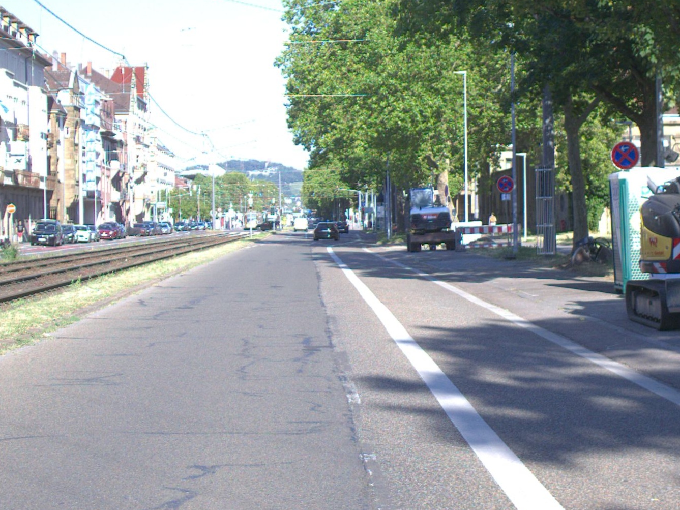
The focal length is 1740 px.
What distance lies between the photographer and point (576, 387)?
1648 centimetres

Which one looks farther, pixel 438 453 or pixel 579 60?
pixel 579 60

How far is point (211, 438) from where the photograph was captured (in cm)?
1225

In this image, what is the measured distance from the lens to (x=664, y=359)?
19.5 m

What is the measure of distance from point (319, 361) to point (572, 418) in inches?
206

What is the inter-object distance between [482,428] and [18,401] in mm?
4097

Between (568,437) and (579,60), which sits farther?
(579,60)

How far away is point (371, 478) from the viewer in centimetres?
1054

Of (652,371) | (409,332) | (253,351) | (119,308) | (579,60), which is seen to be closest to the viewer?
(652,371)

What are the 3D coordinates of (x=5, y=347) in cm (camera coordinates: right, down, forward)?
(-365, 101, 1894)

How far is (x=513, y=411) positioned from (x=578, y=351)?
695cm

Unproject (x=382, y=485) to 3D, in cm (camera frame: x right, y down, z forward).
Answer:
(25, 134, 1019)

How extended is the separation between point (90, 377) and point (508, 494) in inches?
299

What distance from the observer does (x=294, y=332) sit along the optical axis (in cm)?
2322

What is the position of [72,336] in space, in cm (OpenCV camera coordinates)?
(-339, 103, 2201)

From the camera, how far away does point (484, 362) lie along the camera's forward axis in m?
19.0

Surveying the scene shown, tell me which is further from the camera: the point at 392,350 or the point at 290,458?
the point at 392,350

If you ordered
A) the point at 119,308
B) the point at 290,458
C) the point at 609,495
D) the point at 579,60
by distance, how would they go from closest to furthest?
1. the point at 609,495
2. the point at 290,458
3. the point at 119,308
4. the point at 579,60

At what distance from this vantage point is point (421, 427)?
42.7 feet

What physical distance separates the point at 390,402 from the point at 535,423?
1.62 m

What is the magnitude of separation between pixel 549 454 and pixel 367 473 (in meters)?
1.62

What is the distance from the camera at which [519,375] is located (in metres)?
17.6

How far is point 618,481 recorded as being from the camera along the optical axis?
1059 cm
